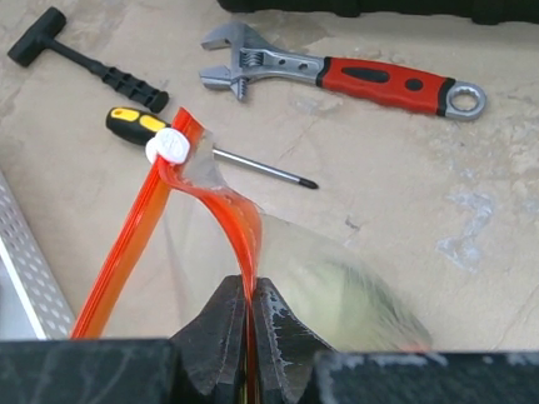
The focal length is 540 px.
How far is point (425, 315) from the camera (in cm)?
36.2
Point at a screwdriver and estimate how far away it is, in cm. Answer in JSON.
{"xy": [131, 123], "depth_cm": 47.1}
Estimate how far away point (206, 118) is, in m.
0.488
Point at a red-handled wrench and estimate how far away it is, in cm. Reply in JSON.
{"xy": [397, 85], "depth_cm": 43.5}
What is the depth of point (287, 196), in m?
0.430
